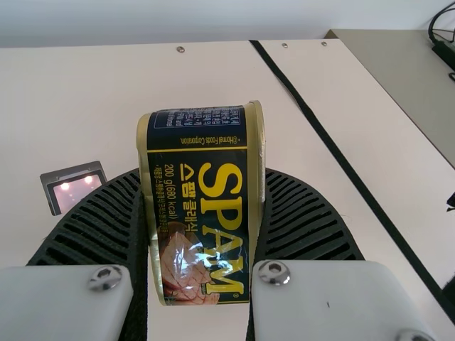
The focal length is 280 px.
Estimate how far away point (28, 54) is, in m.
0.363
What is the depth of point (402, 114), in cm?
63.2
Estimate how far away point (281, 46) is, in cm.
59.4
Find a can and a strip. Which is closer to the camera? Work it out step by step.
Can: pixel (202, 166), depth ≈ 10.7 cm
Strip: pixel (379, 213), depth ≈ 43.9 cm
Compare the depths: 10.7 < 43.9
Closer to the camera: can
